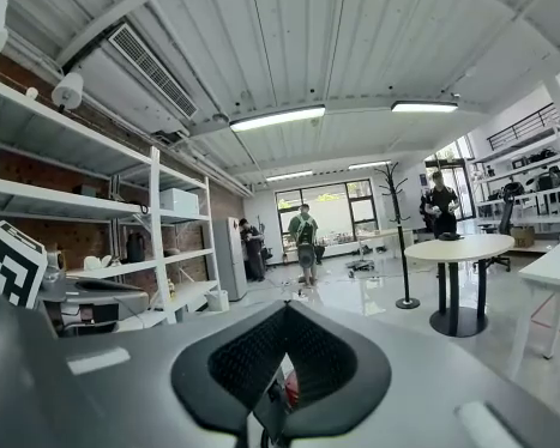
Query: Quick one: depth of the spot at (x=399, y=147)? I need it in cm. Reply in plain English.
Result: Close to 372 centimeters.
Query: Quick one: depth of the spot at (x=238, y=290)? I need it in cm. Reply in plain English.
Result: Close to 301 centimeters.
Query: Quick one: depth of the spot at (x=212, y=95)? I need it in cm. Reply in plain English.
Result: Close to 164 centimeters.
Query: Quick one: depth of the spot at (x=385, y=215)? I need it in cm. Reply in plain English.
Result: Close to 498 centimeters.
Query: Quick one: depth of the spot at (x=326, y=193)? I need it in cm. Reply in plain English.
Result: Close to 528 centimeters.
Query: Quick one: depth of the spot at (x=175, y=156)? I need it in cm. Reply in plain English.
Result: Close to 252 centimeters.
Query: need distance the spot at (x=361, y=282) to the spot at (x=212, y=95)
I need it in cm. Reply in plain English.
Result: Roughly 352 centimeters in a straight line.
